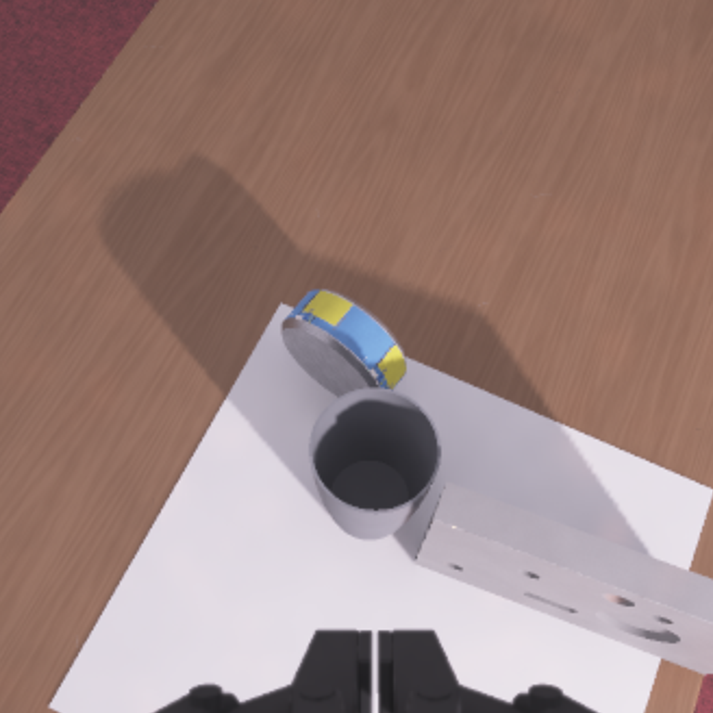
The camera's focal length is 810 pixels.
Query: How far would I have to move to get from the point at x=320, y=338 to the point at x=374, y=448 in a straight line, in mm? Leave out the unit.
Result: 87
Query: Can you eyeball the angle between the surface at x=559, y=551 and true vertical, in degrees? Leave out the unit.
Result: 89
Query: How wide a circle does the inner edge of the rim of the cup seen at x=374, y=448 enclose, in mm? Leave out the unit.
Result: 69
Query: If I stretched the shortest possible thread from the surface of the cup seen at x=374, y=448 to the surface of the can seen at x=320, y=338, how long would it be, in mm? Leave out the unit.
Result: 22
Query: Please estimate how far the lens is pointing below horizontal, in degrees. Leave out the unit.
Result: 65
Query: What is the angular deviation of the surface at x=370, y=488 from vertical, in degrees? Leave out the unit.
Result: 90
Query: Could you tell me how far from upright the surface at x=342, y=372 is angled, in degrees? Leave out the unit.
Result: 0
